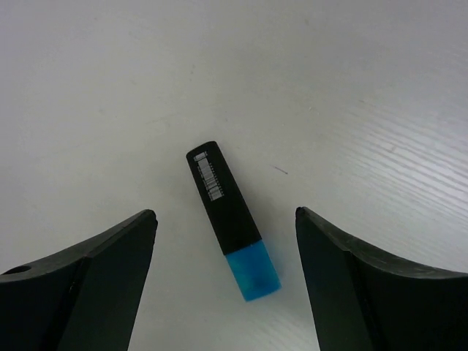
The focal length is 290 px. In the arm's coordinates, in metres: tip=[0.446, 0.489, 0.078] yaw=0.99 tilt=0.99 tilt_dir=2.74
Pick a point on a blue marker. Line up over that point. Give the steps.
Blue marker: pixel (239, 239)
Where the gripper would land: (239, 213)
Gap right in the image: about 0.000 m
Gap up in the image: about -0.016 m
Image right, in the arm's axes = (cos(yaw), sin(yaw)) = (cos(0.99), sin(0.99)) = (0.549, 0.836)
Image up, in the arm's axes = (-sin(yaw), cos(yaw)) = (-0.836, 0.549)
Move = gap right * image right + gap up * image up = 0.000 * (0.549, 0.836) + (-0.016) * (-0.836, 0.549) = (0.013, -0.009) m
Target = tip + move = (0.446, 0.489) + (0.013, -0.009) = (0.459, 0.480) m
Length of the move = sqrt(0.013^2 + (-0.009)^2) = 0.016 m
Lined up already (within 0.02 m)? 0.016 < 0.02, so yes
